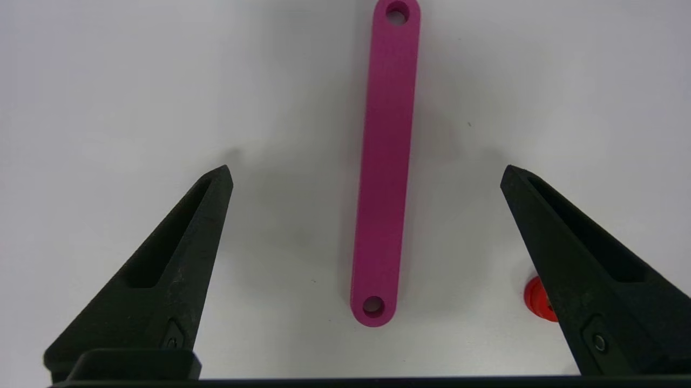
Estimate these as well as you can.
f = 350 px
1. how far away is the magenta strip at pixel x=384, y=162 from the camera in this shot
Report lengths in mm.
131 millimeters.
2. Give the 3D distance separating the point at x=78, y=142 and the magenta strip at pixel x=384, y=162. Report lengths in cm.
12.5 centimeters
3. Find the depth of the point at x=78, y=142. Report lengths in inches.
About 5.6 inches from the camera.
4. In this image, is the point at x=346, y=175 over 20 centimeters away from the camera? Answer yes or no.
No
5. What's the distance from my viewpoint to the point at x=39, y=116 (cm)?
The depth is 14.1 centimeters.
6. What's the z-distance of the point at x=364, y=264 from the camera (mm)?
About 134 millimeters.
